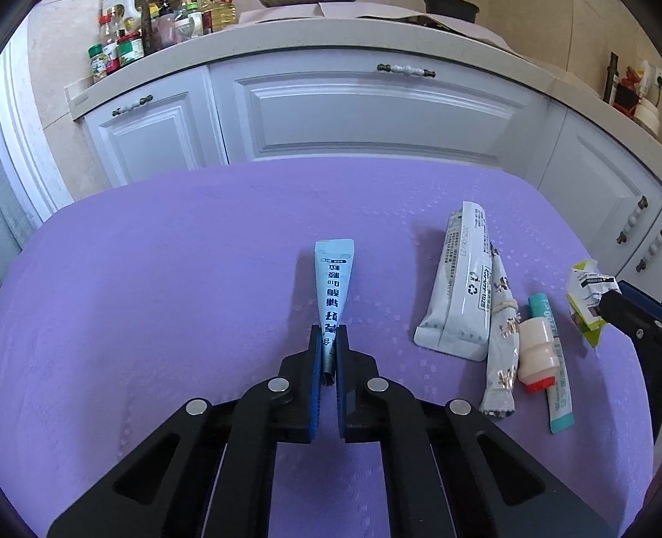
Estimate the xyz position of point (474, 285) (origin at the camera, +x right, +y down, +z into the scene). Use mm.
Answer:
(80, 9, 131)

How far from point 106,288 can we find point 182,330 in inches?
3.70

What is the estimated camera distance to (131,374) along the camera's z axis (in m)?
0.112

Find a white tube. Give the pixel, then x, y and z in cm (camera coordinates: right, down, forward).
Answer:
(463, 288), at (7.3, 1.1, 13.1)

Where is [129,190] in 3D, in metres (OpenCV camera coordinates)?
(-0.246, -0.096, 0.244)

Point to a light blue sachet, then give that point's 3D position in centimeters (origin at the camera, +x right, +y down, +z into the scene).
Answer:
[334,275], at (0.2, 0.3, 13.9)

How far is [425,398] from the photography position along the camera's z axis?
0.362 feet

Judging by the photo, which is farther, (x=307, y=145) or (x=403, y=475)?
(x=307, y=145)

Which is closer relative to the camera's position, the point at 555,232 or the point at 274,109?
the point at 555,232

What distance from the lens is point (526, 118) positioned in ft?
1.433

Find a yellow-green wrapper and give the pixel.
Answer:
(585,301)

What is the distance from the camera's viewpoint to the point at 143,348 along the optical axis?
124 mm

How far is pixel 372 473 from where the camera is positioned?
3.47 inches

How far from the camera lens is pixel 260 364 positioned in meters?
0.123

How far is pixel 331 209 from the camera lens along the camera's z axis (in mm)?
202

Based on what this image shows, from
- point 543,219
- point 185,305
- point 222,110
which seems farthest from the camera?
point 222,110

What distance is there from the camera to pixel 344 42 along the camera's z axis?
346 millimetres

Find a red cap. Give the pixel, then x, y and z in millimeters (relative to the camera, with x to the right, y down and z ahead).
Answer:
[540, 384], at (108, 60, 94)

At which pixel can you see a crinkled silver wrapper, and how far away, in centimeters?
(502, 352), 10.7 centimeters

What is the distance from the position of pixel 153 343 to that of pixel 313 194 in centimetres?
16.7

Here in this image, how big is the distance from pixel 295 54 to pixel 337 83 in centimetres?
10.3

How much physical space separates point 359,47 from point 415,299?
47.9 centimetres

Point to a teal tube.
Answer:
(561, 396)
